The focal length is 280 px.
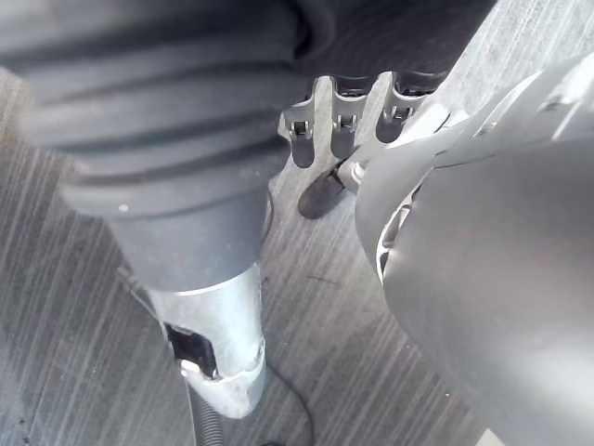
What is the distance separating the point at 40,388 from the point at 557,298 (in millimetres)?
1004

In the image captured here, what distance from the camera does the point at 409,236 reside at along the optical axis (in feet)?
0.414

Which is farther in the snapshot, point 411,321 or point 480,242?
point 411,321

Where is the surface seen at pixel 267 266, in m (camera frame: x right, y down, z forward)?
(-0.051, 0.073, 0.626)

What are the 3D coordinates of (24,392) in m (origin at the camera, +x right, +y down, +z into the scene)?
(-0.680, 0.406, 0.693)

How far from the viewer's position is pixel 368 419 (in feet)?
2.122

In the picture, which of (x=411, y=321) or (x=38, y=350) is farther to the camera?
(x=38, y=350)

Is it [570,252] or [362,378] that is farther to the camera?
[362,378]

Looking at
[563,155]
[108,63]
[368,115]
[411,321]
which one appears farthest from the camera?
[368,115]

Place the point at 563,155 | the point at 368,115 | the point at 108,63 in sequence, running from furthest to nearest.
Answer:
1. the point at 368,115
2. the point at 563,155
3. the point at 108,63

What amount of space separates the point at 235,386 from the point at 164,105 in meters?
0.086

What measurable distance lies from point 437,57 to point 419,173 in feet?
0.241

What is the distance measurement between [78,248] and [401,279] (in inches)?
29.43

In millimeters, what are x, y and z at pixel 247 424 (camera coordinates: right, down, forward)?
(-103, 456, 667)

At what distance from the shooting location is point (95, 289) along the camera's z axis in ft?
2.119

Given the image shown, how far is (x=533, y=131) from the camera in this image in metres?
0.085

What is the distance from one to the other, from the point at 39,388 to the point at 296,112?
95.0 centimetres

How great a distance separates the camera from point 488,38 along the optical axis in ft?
1.768

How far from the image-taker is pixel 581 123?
74 mm

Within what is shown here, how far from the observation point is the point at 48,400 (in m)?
0.687

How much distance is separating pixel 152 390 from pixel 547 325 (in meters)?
0.790

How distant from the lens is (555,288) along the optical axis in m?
0.062

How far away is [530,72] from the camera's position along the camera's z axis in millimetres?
543
